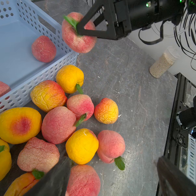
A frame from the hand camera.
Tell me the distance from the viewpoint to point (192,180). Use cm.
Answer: The depth is 31.4 cm.
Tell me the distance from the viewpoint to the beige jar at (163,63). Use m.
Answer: It's roughly 0.437 m from the lens.
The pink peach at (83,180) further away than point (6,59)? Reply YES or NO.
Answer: NO
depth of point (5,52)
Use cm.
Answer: Approximately 34.4 cm.
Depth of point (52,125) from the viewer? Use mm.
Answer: It's about 225 mm away.
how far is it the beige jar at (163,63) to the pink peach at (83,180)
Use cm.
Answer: ~47.5 cm
